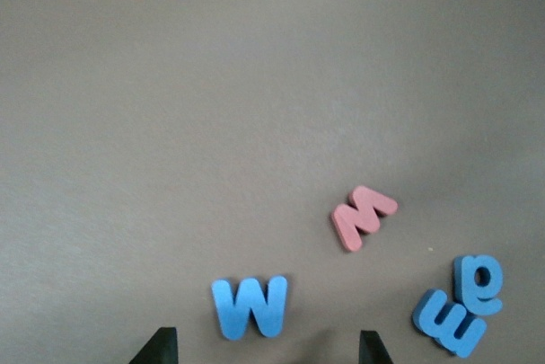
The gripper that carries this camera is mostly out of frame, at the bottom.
By how much, and which way, is the red letter at (363, 217) off to the side of the gripper (meters)? A rough figure will do.
0.05 right

In the eye-in-hand camera, how far vertically is the red letter at (363, 217) from the gripper's approach line (meters)? A rough figure will do.
0.06 up

